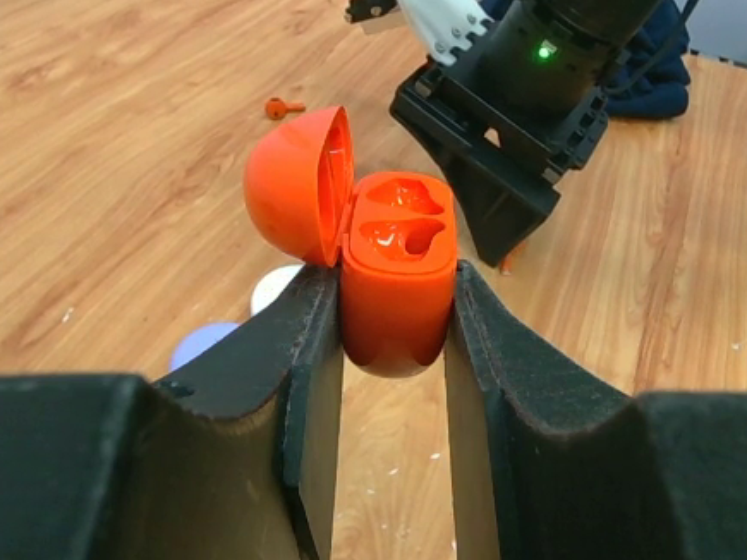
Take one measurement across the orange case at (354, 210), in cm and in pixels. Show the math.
Physical span ≈ 4.7 cm
Edges: (291, 121), (443, 335)
Span in the image = √((443 − 291)² + (335 − 121)²) = 262 px
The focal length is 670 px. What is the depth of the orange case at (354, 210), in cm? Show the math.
Distance from the camera = focal length × physical span / span in the image = 670 × 4.7 / 262 = 12.0 cm
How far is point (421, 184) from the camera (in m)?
0.139
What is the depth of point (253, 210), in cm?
11.6
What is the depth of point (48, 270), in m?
0.376
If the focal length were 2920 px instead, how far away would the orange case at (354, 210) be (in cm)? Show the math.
Distance from the camera = focal length × physical span / span in the image = 2920 × 4.7 / 262 = 52.4 cm
